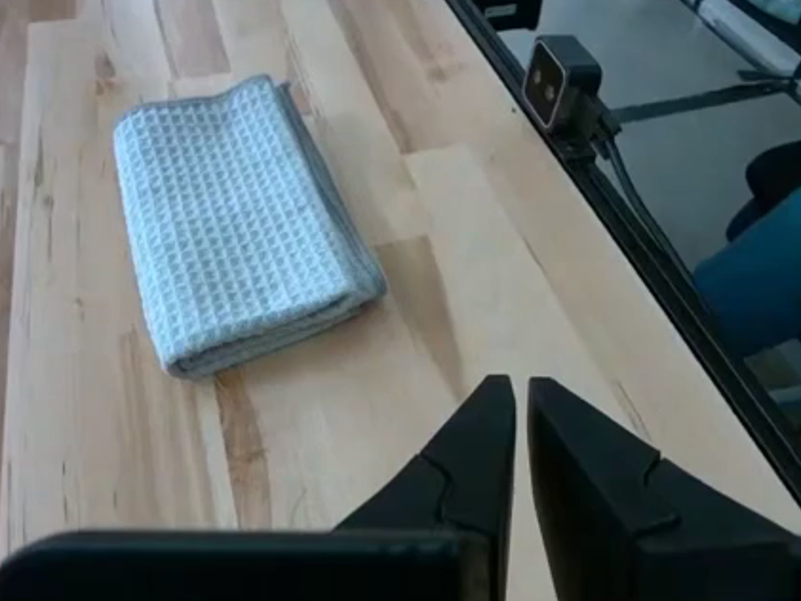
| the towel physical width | 0.111 m. |
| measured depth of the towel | 0.324 m. |
